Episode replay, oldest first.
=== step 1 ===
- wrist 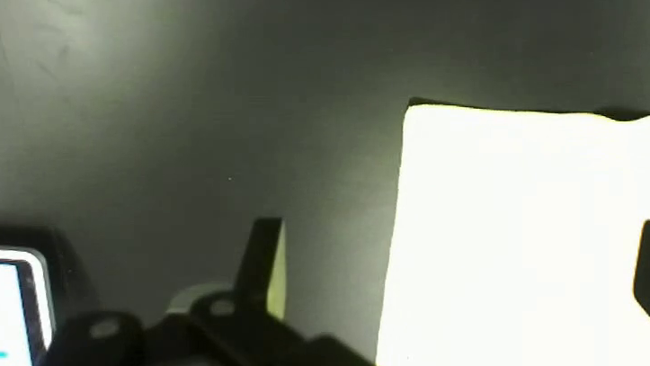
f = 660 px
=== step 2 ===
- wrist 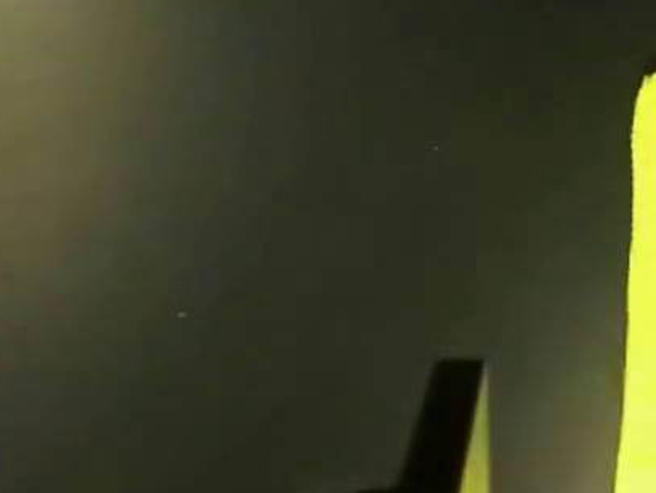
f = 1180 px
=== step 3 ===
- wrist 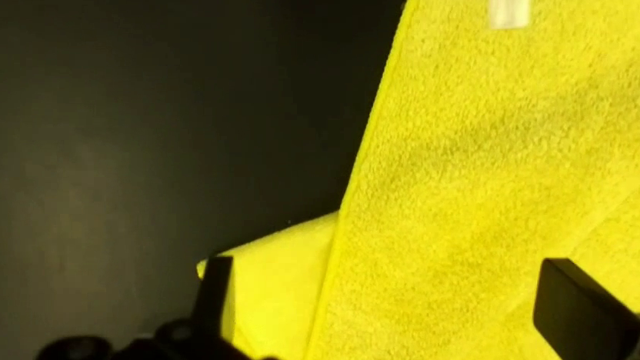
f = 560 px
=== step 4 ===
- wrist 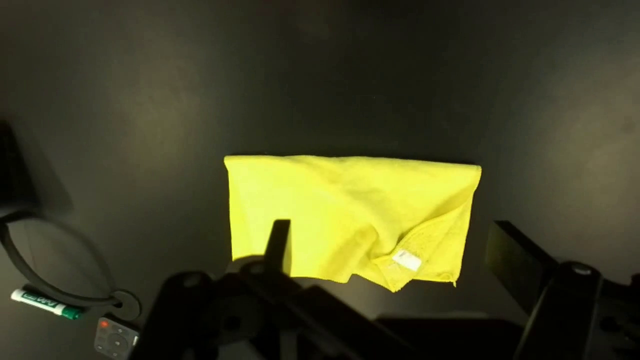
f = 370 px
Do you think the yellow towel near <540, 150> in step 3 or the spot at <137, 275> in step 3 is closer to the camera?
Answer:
The yellow towel near <540, 150> in step 3.
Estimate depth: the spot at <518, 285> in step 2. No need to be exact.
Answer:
Approx. 0.42 meters.
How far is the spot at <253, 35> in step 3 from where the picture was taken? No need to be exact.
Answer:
Approx. 0.30 meters.
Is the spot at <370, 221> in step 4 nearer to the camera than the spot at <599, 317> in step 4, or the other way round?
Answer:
The spot at <599, 317> in step 4.
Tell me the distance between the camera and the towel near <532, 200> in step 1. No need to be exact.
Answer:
Approx. 0.60 meters.
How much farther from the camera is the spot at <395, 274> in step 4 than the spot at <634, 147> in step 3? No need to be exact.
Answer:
0.21 meters.
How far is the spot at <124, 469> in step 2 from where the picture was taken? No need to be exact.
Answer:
Approx. 0.50 meters.
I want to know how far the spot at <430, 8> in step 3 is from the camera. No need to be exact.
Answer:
Approx. 0.29 meters.
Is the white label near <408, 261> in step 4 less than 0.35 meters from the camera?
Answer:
No.
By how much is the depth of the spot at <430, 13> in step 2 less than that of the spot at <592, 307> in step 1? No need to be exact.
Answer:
0.27 meters.
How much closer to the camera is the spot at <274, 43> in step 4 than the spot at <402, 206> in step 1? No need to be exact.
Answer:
0.20 meters.
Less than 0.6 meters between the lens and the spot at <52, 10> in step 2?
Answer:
Yes.
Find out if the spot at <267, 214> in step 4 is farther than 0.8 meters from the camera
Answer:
No.
